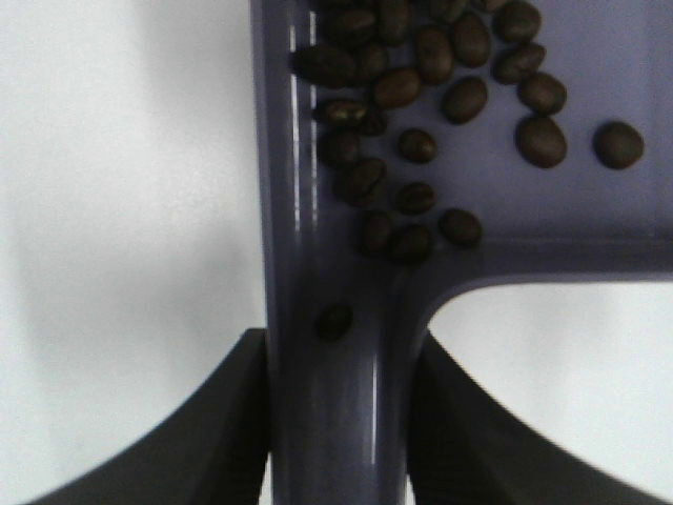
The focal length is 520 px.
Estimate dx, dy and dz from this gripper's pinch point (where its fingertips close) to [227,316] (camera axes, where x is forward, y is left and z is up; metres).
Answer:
(0.030, 0.031, 0.007)

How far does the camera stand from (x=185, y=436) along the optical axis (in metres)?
0.075

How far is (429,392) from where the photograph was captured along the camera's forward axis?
3.79 inches

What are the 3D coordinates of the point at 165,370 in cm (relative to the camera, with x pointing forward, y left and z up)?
(15.2, 4.9, -4.1)

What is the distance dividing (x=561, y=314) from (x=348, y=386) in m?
0.083

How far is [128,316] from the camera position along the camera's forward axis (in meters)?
0.147

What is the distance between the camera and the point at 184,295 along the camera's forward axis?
0.486 feet

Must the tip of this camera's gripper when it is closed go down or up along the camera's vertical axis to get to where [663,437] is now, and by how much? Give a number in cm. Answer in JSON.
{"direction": "down", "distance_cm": 3.9}

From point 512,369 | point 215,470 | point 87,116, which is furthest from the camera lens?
point 512,369

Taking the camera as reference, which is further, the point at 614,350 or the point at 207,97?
the point at 614,350

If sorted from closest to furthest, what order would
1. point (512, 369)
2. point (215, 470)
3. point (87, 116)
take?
point (215, 470), point (87, 116), point (512, 369)

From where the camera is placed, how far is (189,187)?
14.3cm

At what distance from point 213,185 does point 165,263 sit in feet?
0.085

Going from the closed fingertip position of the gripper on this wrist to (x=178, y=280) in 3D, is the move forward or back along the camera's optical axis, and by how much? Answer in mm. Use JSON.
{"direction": "forward", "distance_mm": 26}

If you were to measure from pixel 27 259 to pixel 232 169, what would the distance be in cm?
6.0

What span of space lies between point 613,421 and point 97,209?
175 mm

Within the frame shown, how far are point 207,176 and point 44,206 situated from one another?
0.141 ft

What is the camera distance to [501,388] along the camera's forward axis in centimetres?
16.7

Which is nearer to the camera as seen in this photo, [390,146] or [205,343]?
[390,146]

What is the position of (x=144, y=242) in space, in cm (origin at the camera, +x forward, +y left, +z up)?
(14.4, 5.2, -0.4)

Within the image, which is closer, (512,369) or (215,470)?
(215,470)

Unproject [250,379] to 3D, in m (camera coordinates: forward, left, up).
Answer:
(0.097, 0.016, -0.028)

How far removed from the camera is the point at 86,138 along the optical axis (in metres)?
0.137

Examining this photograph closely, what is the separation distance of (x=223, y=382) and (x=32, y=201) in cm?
8.4

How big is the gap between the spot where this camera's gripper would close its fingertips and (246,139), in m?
0.065

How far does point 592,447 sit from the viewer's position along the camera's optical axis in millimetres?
176

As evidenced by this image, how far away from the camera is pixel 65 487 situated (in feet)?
0.206
